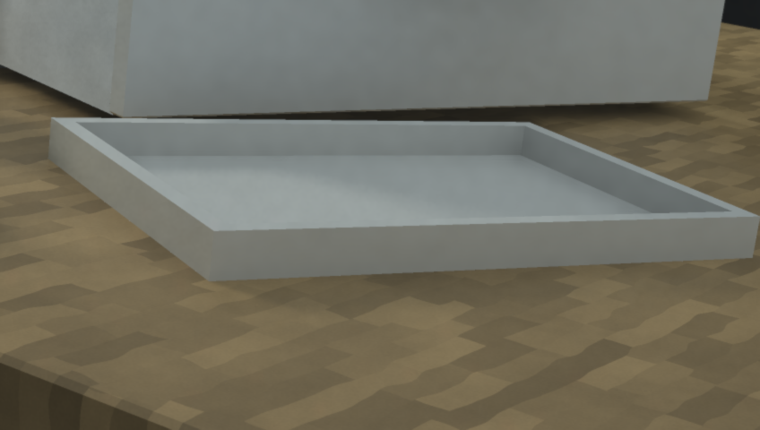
viewer distance to the surface at 228,65 (metres) = 0.763
the tray at 384,188 depth from viewpoint (metres) = 0.697
the surface at 597,12 range from camera (metres) = 0.902
depth to the surface at 45,80 (metres) = 0.793
